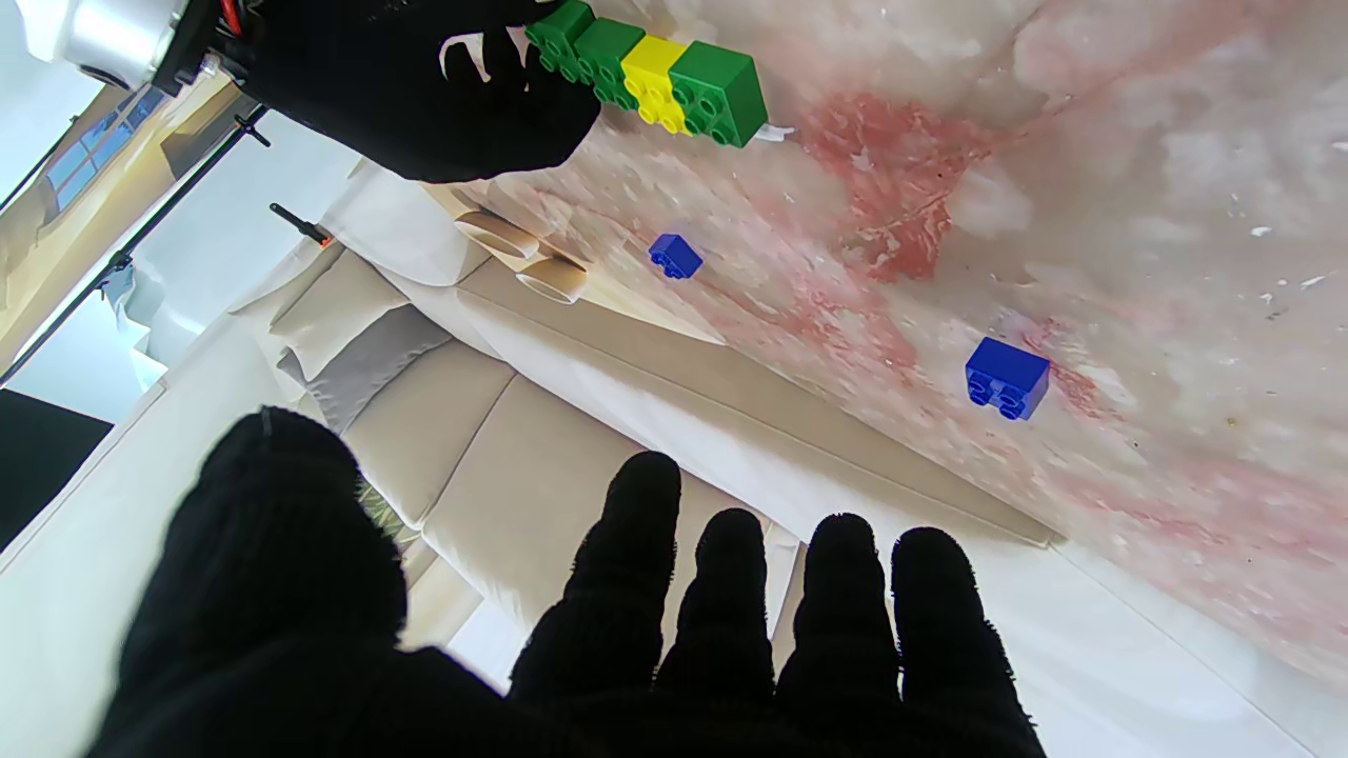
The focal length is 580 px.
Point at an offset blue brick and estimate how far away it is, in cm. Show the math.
Pixel: (1004, 370)
Endpoints: (996, 404), (1017, 348)
Size in pixels = √((1017 − 996)² + (404 − 348)²) = 60 px
Real size ≈ 2.8 cm
Distance = focal length × real size / size in pixels = 580 × 2.8 / 60 = 27.1 cm
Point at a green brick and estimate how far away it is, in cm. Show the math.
Pixel: (713, 75)
Endpoints: (705, 43), (730, 143)
Size in pixels = √((730 − 705)² + (143 − 43)²) = 103 px
Real size ≈ 4.0 cm
Distance = focal length × real size / size in pixels = 580 × 4.0 / 103 = 22.5 cm
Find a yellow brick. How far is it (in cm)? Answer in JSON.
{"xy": [657, 54], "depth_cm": 24.5}
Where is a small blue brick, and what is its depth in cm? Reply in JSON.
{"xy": [676, 256], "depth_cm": 43.5}
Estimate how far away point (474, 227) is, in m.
0.800
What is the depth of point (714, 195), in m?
0.335
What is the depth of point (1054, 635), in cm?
41.2
